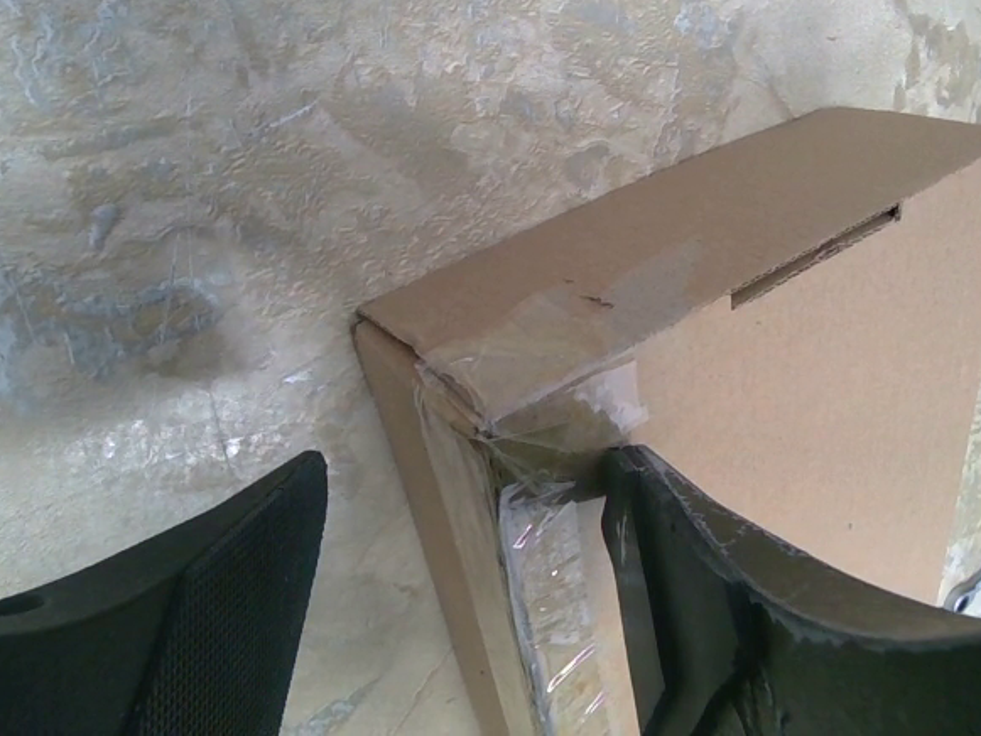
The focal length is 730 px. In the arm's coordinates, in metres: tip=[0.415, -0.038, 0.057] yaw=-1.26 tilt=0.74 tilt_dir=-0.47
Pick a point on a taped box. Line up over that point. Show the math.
Taped box: at (733, 321)
Spot straight below the gripper: (475, 456)
Error right in the picture ≈ 0.054 m
Error up in the picture ≈ 0.025 m
Picture right, in the arm's axes = (cos(yaw), sin(yaw)) = (cos(-1.26), sin(-1.26)) = (0.306, -0.952)
Picture up, in the arm's axes = (-sin(yaw), cos(yaw)) = (0.952, 0.306)
Move = error right × picture right + error up × picture up = 0.054 × (0.306, -0.952) + 0.025 × (0.952, 0.306) = (0.040, -0.044) m
Target = tip + move = (0.415, -0.038) + (0.040, -0.044) = (0.455, -0.082) m
Length of the move = √(0.040² + (-0.044)²) = 0.059 m
Lined up before the move (within 0.02 m)? 0.059 ≥ 0.02, so no
